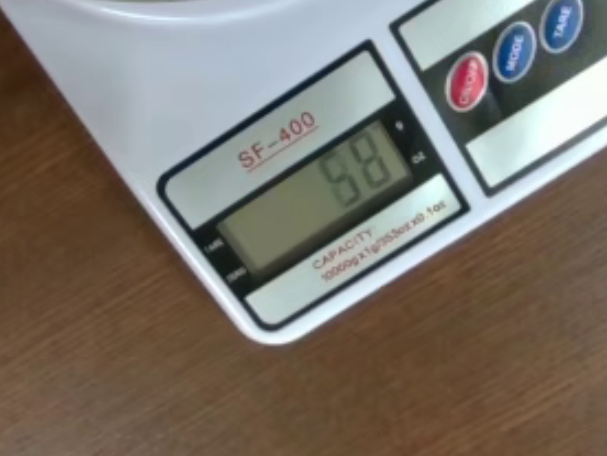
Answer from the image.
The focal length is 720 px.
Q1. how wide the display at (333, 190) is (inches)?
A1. The breadth of the display at (333, 190) is about 0.7 in.

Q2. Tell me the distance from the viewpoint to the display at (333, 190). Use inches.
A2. Along the camera's viewing axis, the display at (333, 190) is 7.7 in out.

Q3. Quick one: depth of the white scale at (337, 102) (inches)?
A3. The depth of the white scale at (337, 102) is 7.4 in.

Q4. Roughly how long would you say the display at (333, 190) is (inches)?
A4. Based on the photo, the length of the display at (333, 190) is estimated at 2.1 in.

